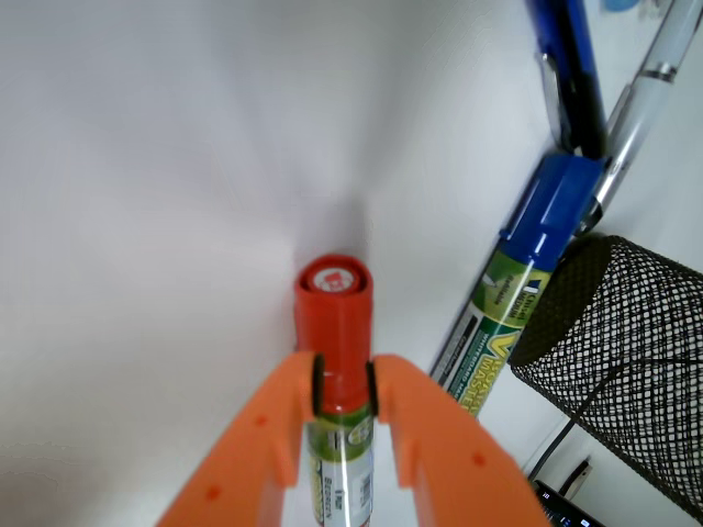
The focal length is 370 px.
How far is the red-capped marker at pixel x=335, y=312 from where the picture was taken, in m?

0.077 m

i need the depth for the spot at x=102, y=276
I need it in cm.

6.2 cm

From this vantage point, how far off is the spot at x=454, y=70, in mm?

83 mm

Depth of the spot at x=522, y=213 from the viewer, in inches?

4.8 in

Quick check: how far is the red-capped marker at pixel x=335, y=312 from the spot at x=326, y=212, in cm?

2.2 cm

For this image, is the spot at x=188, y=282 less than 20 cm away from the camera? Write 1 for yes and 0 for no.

1

